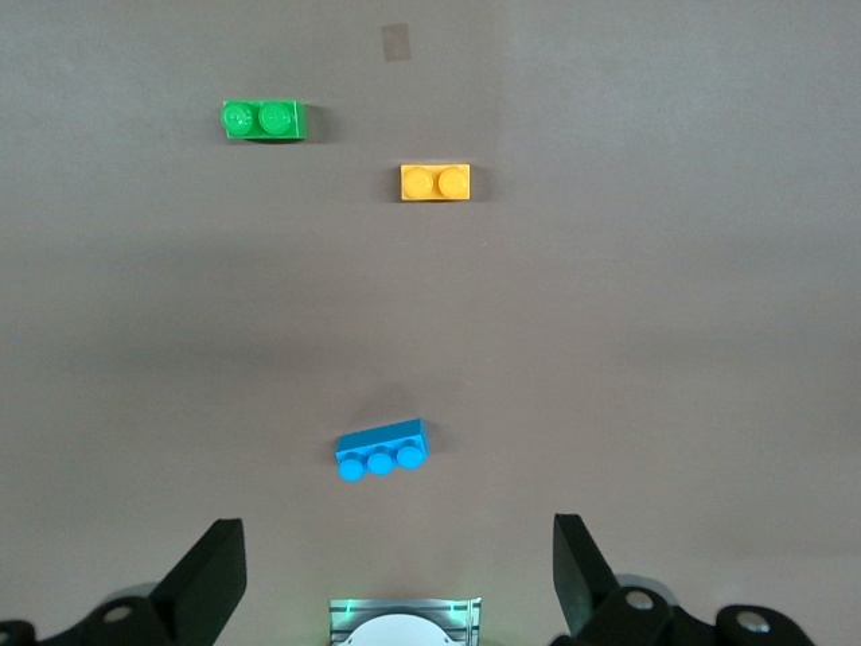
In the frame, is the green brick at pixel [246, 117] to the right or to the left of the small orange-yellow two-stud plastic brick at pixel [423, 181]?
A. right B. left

B

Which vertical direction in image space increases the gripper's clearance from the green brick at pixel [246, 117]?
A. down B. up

A

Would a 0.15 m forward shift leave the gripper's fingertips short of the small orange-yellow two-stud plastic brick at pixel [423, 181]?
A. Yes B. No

A

